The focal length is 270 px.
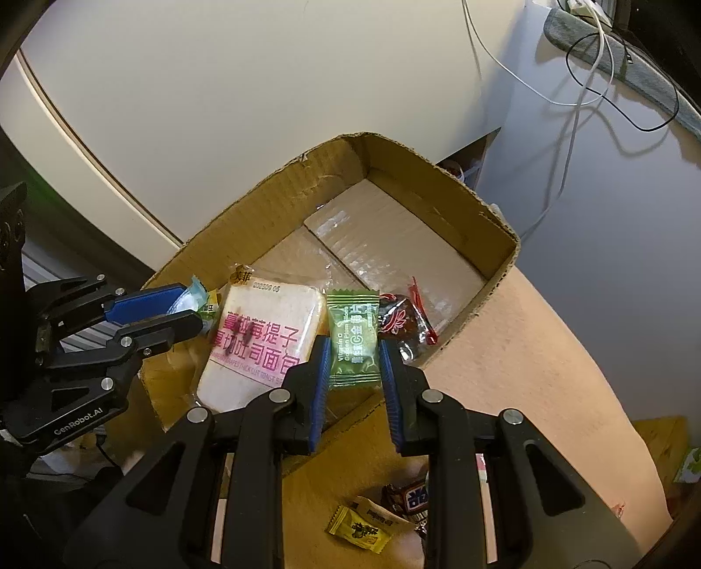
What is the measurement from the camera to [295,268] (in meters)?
0.226

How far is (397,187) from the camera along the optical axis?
233 millimetres

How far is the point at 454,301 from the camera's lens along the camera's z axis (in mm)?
195

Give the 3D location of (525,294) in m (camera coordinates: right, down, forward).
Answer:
(0.145, 0.015, 0.192)

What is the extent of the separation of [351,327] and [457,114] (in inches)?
16.40

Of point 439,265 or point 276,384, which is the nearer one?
point 276,384

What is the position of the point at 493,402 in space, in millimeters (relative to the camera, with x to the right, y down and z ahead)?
(102, 92, 161)

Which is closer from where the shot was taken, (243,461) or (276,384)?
(243,461)

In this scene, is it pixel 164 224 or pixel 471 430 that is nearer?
pixel 471 430

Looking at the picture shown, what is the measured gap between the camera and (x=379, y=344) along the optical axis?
11.7 centimetres

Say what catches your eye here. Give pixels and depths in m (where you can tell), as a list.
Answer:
- dark bar (412,499): 0.128 m
- green plum-slice packet (352,339): 0.118 m
- yellow packet (357,529)
- dark red candy (401,324): 0.160 m

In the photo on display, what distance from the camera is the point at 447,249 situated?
214mm

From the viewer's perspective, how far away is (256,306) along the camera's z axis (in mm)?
173

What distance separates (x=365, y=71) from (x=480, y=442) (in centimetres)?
31.0

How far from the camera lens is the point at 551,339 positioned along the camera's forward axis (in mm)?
171

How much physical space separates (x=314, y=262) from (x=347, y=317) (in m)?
0.112

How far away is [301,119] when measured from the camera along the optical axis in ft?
0.761

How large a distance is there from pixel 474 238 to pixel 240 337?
18.1 cm
